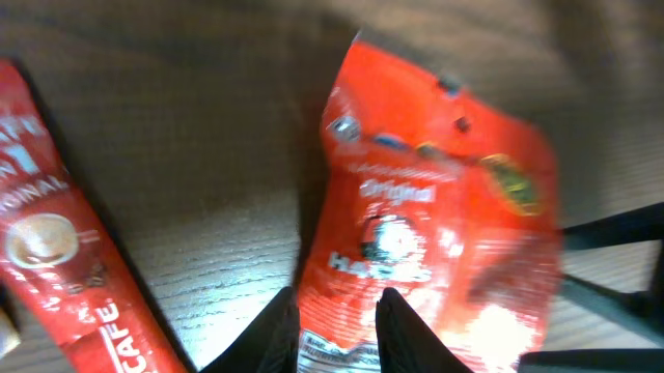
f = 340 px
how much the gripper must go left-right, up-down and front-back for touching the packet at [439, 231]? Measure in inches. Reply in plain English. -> Relative to the gripper's fingertips, the packet at [439, 231] is positioned 1.5 inches right, 0.3 inches up and 1.1 inches forward.
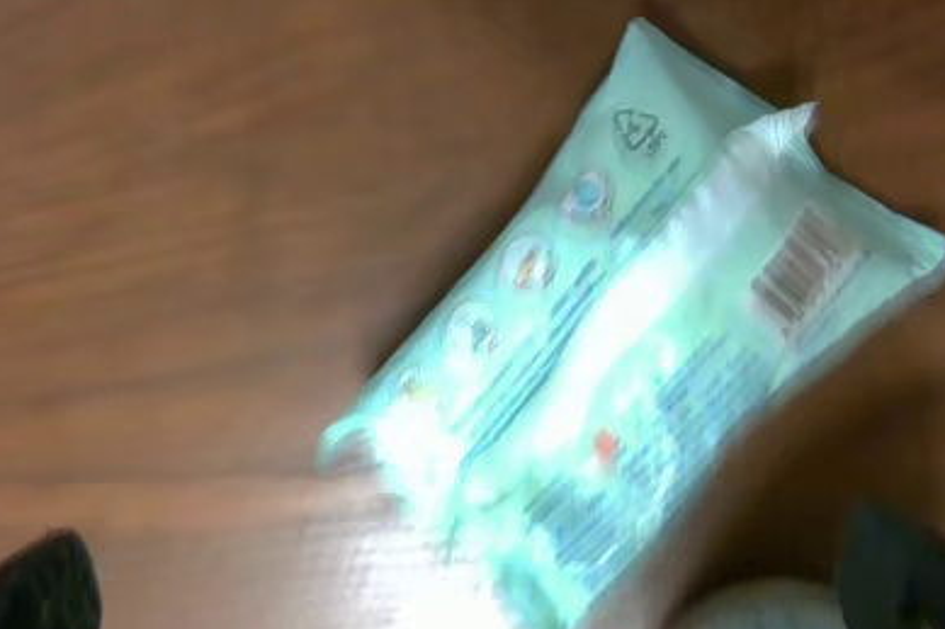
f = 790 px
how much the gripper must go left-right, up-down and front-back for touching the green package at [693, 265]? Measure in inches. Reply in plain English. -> Relative to the gripper's fingertips, the green package is positioned 1.9 inches right, 0.4 inches up and 2.9 inches forward.
